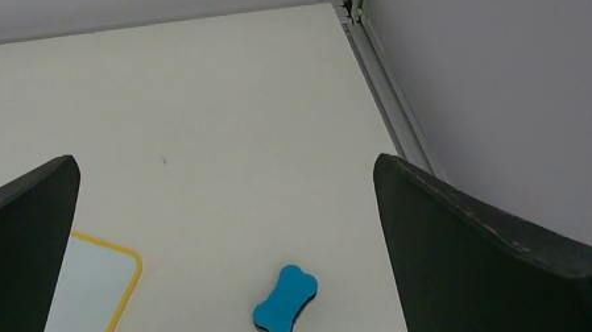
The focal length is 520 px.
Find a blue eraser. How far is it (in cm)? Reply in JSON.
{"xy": [274, 316], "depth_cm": 49.6}
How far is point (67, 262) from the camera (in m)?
0.57
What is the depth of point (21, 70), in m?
0.79
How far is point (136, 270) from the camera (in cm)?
55.5
